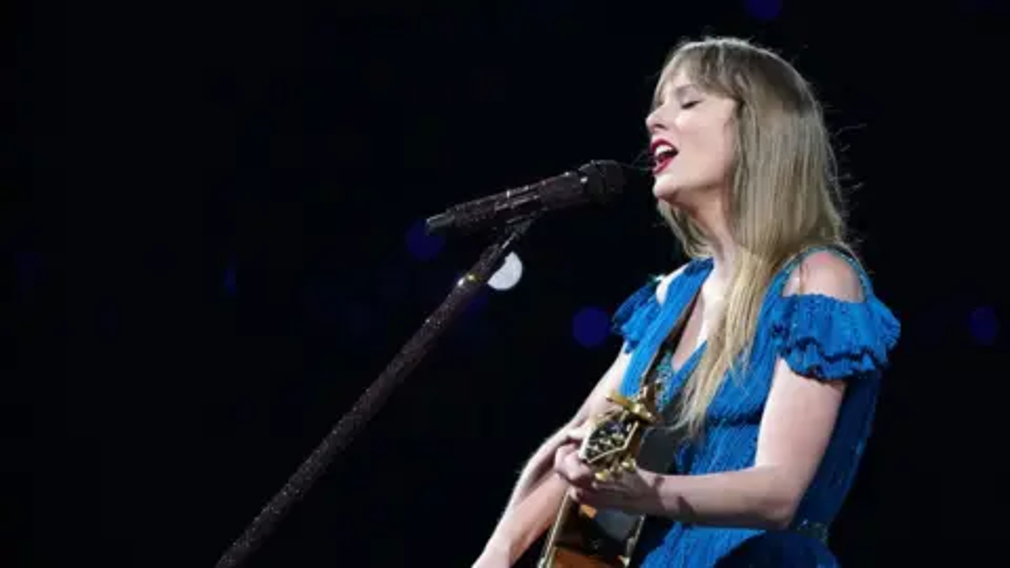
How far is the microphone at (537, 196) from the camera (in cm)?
1234.1
